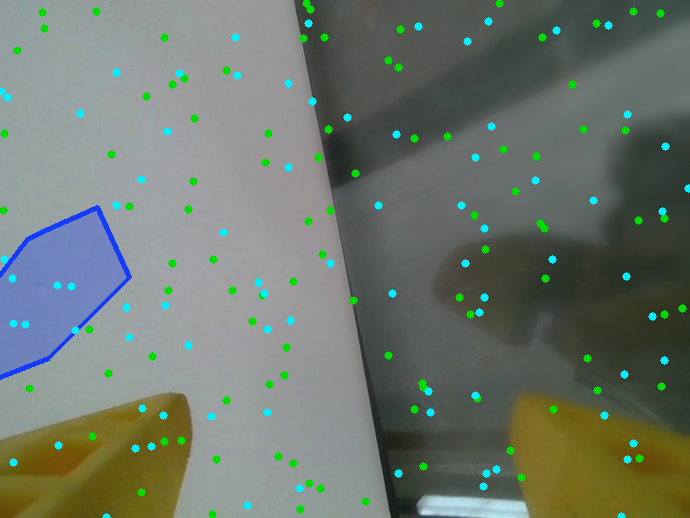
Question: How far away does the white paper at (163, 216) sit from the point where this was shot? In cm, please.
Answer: 20.2 centimetres

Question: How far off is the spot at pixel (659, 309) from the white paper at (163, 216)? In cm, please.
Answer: 19.7 centimetres

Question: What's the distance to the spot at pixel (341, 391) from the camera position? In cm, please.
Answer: 17.4 centimetres

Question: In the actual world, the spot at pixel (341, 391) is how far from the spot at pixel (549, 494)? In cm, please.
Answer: 10.6 centimetres

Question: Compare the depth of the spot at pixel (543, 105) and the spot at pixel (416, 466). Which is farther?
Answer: the spot at pixel (416, 466)

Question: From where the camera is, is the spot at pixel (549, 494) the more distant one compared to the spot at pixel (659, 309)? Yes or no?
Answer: no

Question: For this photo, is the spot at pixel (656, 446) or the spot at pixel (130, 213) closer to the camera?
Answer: the spot at pixel (656, 446)

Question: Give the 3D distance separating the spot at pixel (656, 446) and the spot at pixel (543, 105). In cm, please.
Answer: 8.7 centimetres

